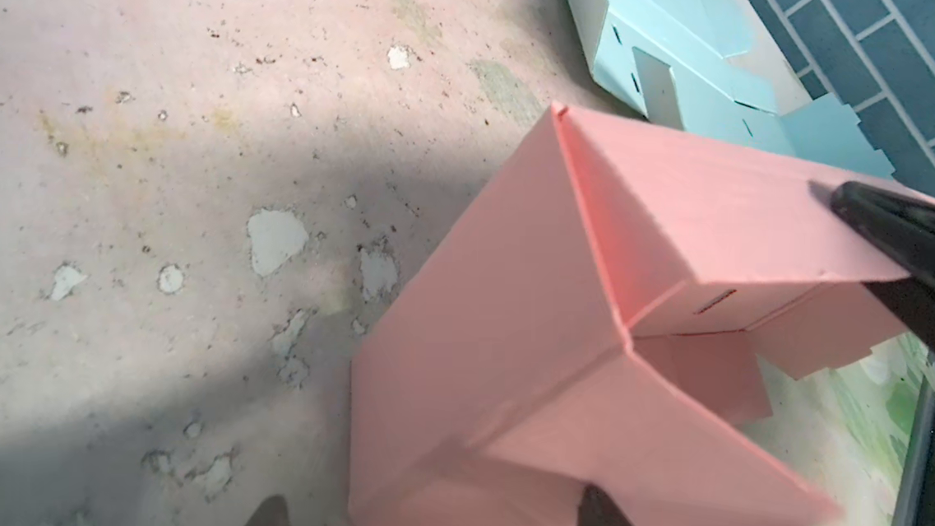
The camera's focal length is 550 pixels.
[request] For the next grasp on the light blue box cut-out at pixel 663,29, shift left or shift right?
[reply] Right, no doubt.
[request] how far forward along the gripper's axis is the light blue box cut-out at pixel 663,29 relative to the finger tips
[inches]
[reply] Estimated 14.3 inches.
